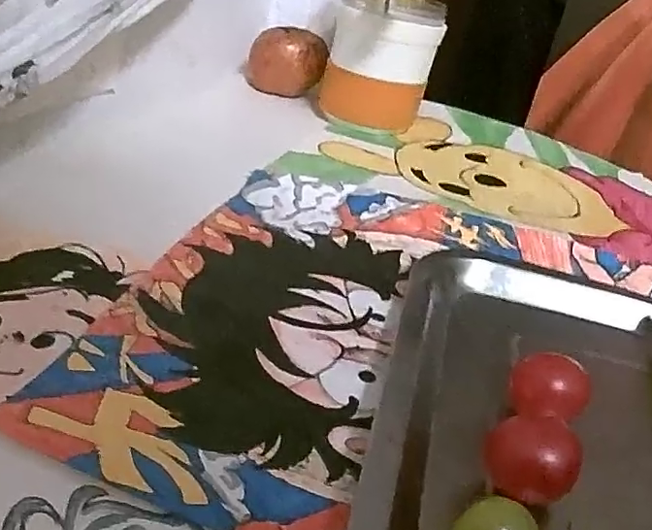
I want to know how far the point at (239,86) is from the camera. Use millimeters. Depth: 602mm.
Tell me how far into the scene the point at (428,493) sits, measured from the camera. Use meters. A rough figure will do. The point at (428,493) sits about 0.22m away.
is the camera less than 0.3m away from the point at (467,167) no
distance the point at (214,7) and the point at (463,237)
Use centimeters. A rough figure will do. 31cm or so.
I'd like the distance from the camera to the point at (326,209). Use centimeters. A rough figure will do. 41cm, roughly.
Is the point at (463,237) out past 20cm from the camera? yes
